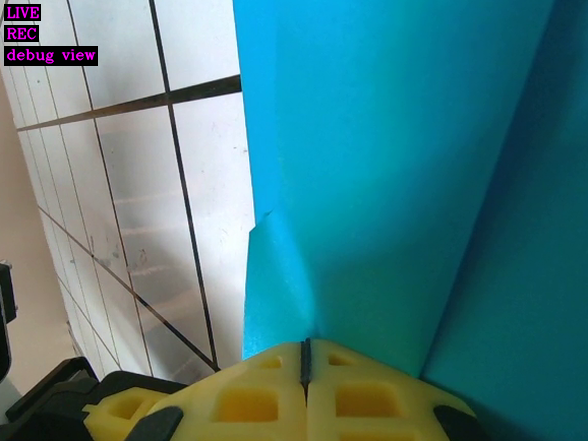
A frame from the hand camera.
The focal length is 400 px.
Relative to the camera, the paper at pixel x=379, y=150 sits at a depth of 6.6cm.
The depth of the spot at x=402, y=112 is 6.1cm.
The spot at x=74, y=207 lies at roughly 31.8cm from the camera.
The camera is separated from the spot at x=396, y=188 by 6.6cm.
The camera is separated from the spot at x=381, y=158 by 6.6cm.
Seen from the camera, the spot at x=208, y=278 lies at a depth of 13.9cm.
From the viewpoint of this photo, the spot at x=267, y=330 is 10.8cm away.
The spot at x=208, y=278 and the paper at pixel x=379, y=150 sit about 9.1cm from each other.
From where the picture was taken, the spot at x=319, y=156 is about 7.6cm away.
